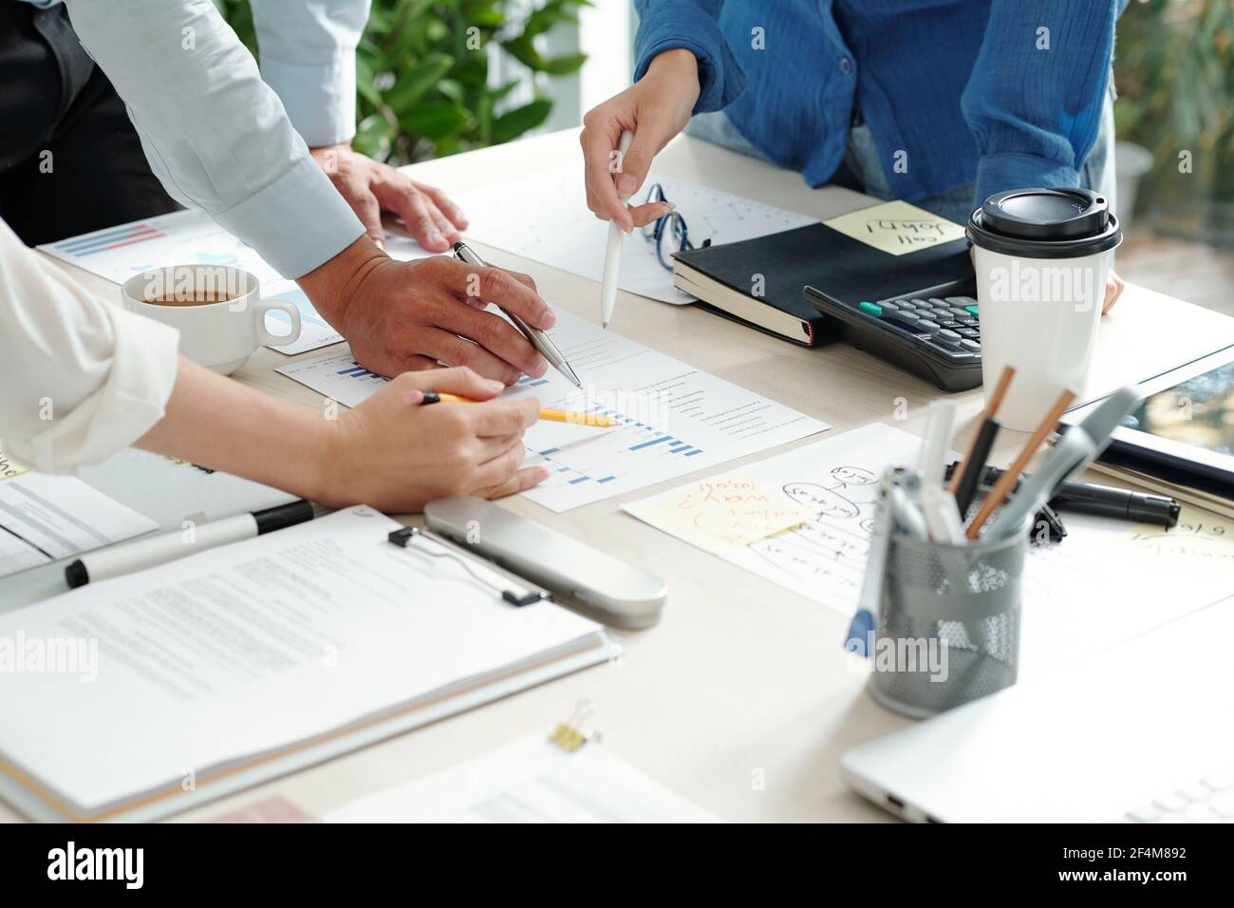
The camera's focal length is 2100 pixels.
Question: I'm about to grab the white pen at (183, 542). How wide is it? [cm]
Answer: From the image, the width of the white pen at (183, 542) is estimated at 1.3 cm.

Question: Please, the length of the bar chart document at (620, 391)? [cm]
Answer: The estimated length of the bar chart document at (620, 391) is 31.4 cm.

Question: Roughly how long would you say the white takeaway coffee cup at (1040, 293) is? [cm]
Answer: The estimated length of the white takeaway coffee cup at (1040, 293) is 13.3 cm.

